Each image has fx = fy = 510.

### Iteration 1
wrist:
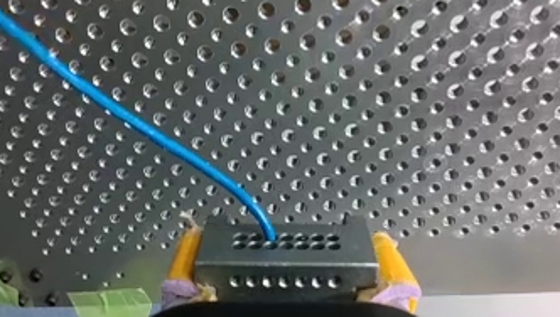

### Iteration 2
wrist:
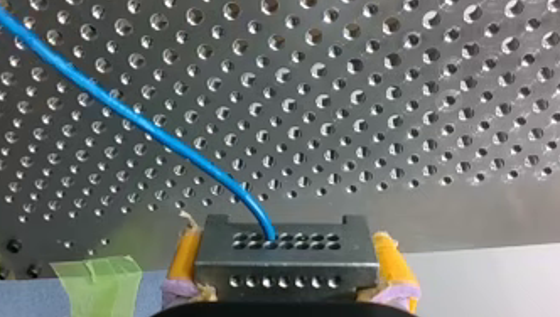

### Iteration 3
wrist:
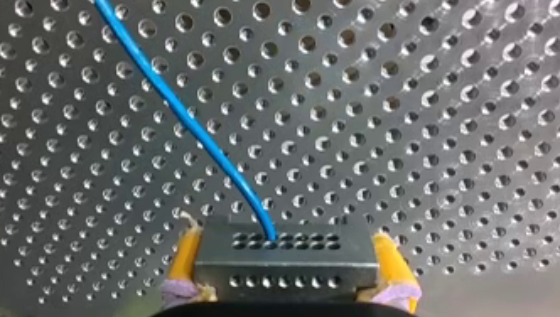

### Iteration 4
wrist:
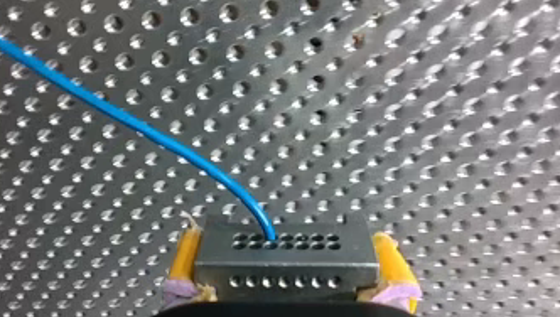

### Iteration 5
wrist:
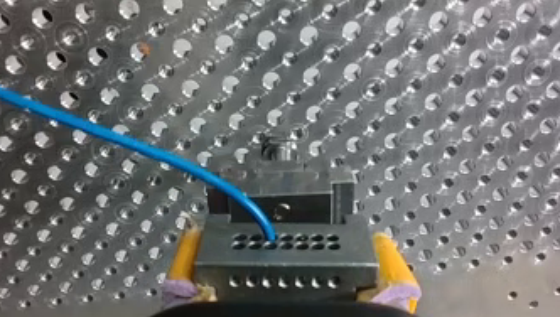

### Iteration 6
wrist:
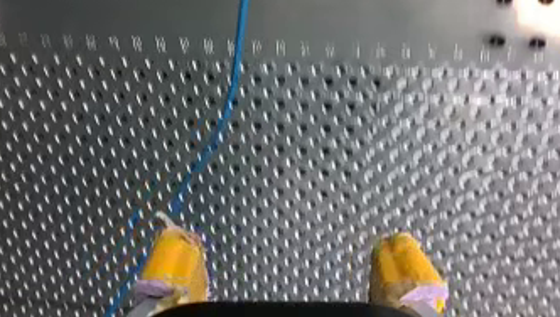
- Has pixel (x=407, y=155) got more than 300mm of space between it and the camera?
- yep
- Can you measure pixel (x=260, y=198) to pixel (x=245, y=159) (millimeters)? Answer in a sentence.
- I'd say 39mm.
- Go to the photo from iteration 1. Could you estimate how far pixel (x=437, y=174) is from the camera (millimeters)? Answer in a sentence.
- Pixel (x=437, y=174) sits about 328mm away.
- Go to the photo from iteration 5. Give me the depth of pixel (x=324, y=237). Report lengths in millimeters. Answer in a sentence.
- Pixel (x=324, y=237) sits about 127mm away.
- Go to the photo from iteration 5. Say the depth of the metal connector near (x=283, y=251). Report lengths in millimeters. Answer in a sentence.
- I'd estimate 124mm.
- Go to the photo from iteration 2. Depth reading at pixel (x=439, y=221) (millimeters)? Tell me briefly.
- 349mm.
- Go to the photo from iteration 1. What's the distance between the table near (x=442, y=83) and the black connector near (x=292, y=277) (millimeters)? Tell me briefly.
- Just about 211mm.
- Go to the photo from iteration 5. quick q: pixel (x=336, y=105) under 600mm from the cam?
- yep
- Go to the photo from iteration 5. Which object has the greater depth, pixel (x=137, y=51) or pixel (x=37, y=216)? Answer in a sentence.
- It would be pixel (x=37, y=216).
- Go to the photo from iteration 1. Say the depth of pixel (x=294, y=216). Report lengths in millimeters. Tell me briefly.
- Maybe 361mm.
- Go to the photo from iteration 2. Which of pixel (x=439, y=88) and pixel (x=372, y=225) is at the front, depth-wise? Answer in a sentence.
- Pixel (x=439, y=88) is closer to the camera.
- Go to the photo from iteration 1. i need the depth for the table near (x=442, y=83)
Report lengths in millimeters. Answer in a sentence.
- That's 291mm.
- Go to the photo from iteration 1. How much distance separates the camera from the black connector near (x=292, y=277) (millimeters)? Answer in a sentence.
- The camera is 114mm from the black connector near (x=292, y=277).
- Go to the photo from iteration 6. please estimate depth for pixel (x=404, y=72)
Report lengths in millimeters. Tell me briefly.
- 409mm.
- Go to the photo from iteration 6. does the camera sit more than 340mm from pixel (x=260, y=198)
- yep
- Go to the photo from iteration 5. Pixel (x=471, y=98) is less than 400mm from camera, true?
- yep
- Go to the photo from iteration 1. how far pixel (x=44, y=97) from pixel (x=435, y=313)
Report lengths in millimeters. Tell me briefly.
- Approximately 330mm.
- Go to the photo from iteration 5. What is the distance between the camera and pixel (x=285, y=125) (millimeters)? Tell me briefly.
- 261mm, roughly.
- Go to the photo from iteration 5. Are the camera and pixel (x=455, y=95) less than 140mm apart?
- nope
